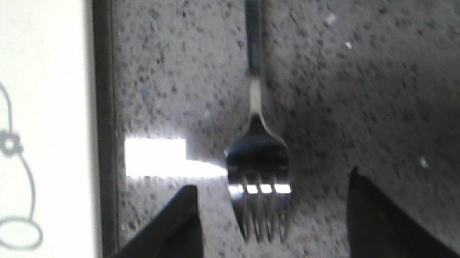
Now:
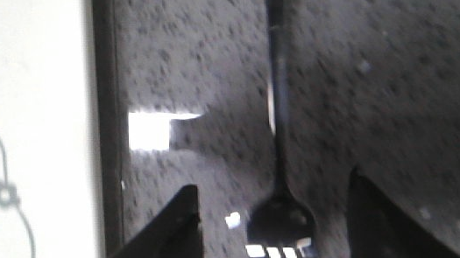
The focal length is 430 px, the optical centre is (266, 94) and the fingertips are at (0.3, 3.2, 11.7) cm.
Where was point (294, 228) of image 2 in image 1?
[270, 159]
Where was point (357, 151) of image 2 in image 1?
[326, 96]
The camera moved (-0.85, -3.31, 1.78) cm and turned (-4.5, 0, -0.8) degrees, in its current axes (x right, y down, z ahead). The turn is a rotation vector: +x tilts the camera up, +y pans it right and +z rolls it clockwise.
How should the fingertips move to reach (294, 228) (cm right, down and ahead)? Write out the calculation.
Match in image 1: (270, 159)
Lens distortion: small
Without the rotation = (270, 159) rotated by (4.5, 0, 0.8) degrees = (269, 125)
Shift in y = 125 - 228 = -103 px
Pixels from centre = 125 - 94 = 31 px
Depth = (focal length * move down - pixels from centre * move ahead) / shift = (430 * (-3.31) - 31 * 1.78) / (-103) = (-1423.3 - 55.18) / (-103) = -1478.48 / (-103) = 14.4 cm
Right of the camera = (x - centre x) * depth / focal length = (294 - 266) * 14.4 / 430 = 0.9 cm
Down from the camera = (y - centre y) * depth / focal length = (228 - 94) * 14.4 / 430 = 4.5 cm
From the fingertips = (right, down, depth) - fingertips = (0.9, 4.5, 14.4) - (0.3, 3.2, 11.7) = (0.6, 1.3, 2.7) cm
Between the fingers? no
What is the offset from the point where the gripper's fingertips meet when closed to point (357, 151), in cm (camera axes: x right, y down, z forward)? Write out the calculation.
Match in image 1: (326, 96)
Lens distortion: small
Without the rotation = (326, 96) rotated by (4.5, 0, 0.8) degrees = (326, 63)
Shift in y = 63 - 151 = -88 px
Pixels from centre = 63 - 94 = -31 px
Depth = (focal length * move down - pixels from centre * move ahead) / shift = (430 * (-3.31) - (-31) * 1.78) / (-88) = (-1423.3 - (-55.18)) / (-88) = -1368.12 / (-88) = 15.5 cm
Right of the camera = (x - centre x) * depth / focal length = (357 - 266) * 15.5 / 430 = 3.3 cm
Down from the camera = (y - centre y) * depth / focal length = (151 - 94) * 15.5 / 430 = 2.1 cm
From the fingertips = (right, down, depth) - fingertips = (3.3, 2.1, 15.5) - (0.3, 3.2, 11.7) = (3.0, -1.1, 3.8) cm
Between the fingers? no
